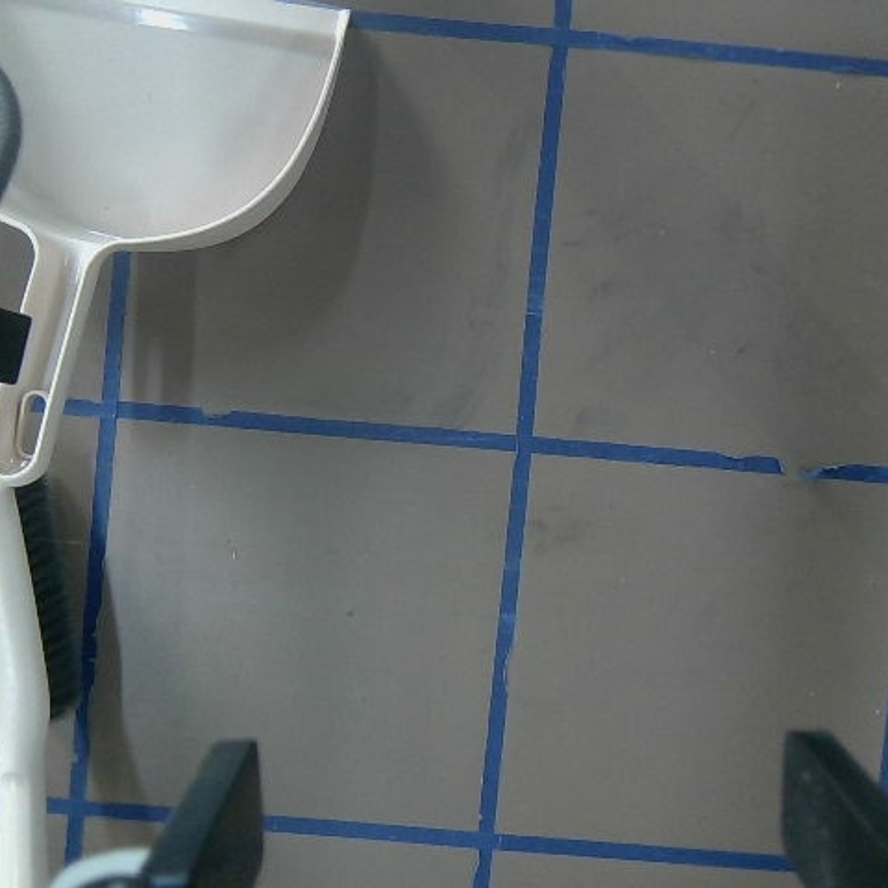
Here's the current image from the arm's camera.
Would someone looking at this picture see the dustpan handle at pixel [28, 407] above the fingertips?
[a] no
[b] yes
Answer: b
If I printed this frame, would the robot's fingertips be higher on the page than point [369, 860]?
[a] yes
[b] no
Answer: a
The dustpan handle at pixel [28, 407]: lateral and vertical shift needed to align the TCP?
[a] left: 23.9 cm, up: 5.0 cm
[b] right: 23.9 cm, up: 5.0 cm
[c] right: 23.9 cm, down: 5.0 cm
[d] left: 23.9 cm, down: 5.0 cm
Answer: a
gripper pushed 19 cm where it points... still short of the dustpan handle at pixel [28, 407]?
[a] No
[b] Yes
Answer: b
